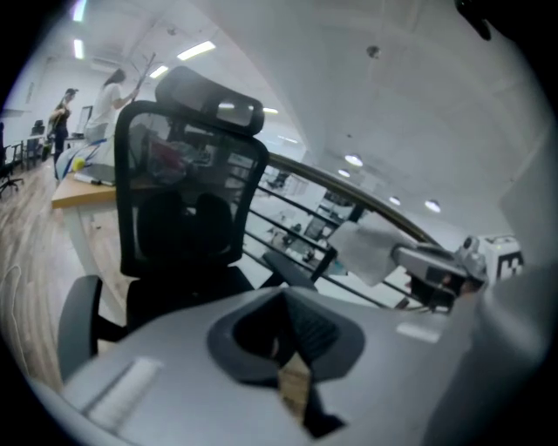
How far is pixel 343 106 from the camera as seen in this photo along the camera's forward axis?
7.956ft

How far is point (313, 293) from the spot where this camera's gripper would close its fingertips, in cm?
2.6

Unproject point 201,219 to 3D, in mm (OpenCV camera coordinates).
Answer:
(-264, -13, 409)

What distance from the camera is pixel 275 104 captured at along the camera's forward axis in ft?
11.085

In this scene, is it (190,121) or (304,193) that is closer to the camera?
(190,121)

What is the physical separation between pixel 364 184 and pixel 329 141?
2.601 m

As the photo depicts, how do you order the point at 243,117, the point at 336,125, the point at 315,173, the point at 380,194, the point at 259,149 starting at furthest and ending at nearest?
the point at 380,194 → the point at 336,125 → the point at 315,173 → the point at 259,149 → the point at 243,117

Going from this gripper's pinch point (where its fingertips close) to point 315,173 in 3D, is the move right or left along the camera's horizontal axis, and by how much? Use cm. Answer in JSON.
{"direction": "right", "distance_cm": 19.0}

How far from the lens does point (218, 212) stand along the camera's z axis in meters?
0.443

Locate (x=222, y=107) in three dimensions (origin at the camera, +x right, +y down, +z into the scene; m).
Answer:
(-0.189, -0.386, 0.334)

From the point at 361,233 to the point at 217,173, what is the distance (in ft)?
1.440

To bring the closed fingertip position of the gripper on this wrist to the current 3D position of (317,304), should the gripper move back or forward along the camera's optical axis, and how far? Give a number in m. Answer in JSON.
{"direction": "back", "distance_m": 0.038}

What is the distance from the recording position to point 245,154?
0.445 metres

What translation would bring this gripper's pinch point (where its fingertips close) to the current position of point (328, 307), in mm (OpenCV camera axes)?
(20, -5, -45)

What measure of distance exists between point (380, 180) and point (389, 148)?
2162 millimetres

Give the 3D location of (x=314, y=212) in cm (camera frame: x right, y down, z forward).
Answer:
(21.0, -5.9, 77.3)

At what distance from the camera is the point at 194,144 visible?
325mm

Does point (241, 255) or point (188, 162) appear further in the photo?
point (241, 255)

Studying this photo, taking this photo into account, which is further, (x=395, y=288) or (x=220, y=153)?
(x=395, y=288)

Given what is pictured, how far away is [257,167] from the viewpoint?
0.495m

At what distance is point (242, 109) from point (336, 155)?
19.145 ft

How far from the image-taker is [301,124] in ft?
8.749

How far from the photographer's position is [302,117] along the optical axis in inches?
96.17

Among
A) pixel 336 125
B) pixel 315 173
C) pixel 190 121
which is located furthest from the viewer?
pixel 336 125

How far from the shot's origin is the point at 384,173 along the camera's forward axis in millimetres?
4177

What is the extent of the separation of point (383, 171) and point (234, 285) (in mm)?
5912

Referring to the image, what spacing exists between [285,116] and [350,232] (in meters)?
5.348
